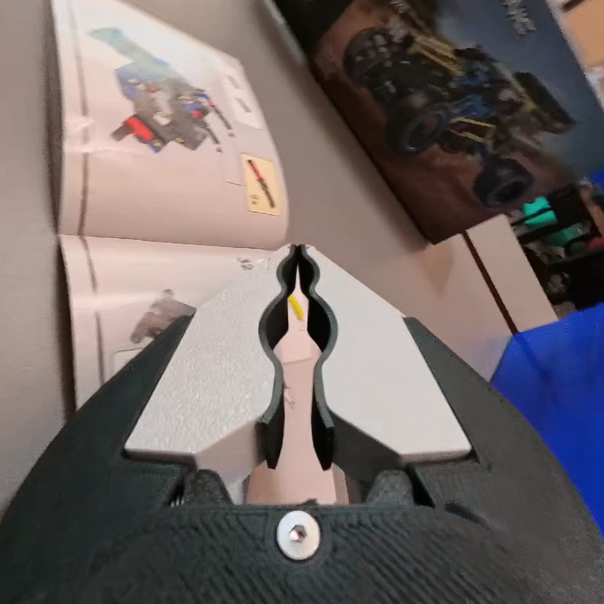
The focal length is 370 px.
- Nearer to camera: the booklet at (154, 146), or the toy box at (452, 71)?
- The booklet
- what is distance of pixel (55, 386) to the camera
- 12.1 cm
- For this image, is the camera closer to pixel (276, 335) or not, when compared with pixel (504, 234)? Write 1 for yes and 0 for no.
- 1
